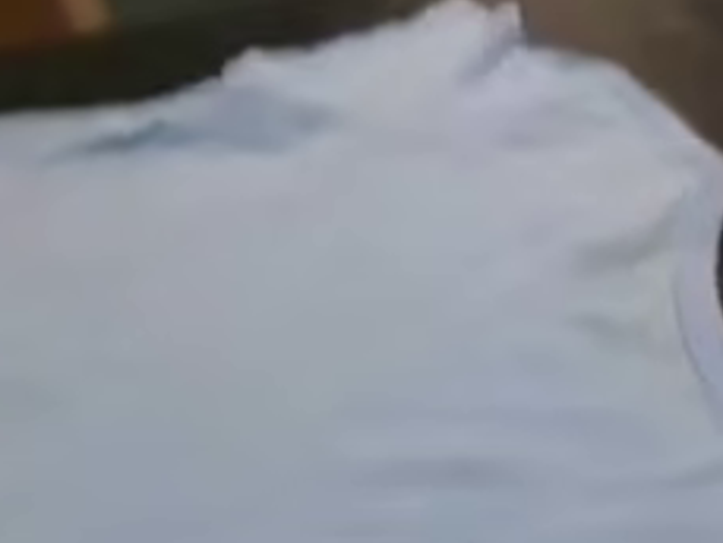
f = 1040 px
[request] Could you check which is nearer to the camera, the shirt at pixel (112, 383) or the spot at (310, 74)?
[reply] the shirt at pixel (112, 383)
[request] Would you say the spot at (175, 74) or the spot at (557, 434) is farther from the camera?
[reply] the spot at (175, 74)
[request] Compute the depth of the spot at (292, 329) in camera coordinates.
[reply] 45.5 centimeters
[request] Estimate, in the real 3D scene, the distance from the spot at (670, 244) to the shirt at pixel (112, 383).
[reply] 25.0 centimeters
